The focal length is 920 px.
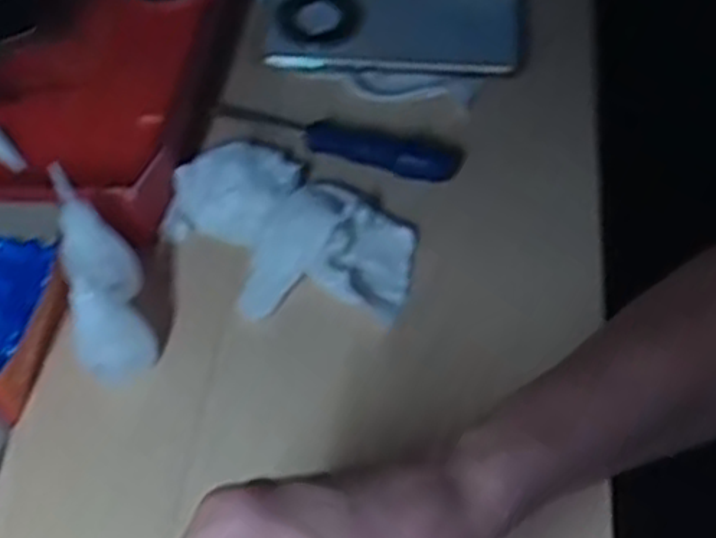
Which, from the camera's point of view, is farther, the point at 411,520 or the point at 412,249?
the point at 412,249

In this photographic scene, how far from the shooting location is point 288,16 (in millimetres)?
587

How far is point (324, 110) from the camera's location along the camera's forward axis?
56.9 cm

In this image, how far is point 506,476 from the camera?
0.307 metres

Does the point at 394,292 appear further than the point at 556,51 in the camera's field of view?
No

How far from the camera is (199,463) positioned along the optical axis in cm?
44.0

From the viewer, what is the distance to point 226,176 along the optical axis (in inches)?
20.53

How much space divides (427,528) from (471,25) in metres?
0.386

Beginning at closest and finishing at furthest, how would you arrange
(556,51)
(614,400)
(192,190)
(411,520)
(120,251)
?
(411,520)
(614,400)
(120,251)
(192,190)
(556,51)

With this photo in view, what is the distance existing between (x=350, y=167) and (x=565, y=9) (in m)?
0.184

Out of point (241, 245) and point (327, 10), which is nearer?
point (241, 245)

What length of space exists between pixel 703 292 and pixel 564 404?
7.9cm

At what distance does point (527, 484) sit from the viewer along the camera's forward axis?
0.309 metres

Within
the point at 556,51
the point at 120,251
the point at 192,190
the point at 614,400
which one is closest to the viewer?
the point at 614,400

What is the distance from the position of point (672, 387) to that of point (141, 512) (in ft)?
0.797

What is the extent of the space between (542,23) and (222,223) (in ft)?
0.794

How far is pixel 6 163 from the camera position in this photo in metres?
0.555

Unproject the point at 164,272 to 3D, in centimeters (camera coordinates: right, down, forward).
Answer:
(-10.4, 0.2, 50.0)

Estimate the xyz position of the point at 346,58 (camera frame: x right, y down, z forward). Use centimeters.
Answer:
(-0.7, -13.1, 58.1)

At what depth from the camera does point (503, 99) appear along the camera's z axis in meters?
0.569

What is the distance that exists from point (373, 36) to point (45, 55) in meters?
0.219

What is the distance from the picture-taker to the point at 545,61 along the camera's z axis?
1.895 feet

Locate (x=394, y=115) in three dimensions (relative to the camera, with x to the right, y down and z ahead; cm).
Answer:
(2.2, -9.2, 56.1)
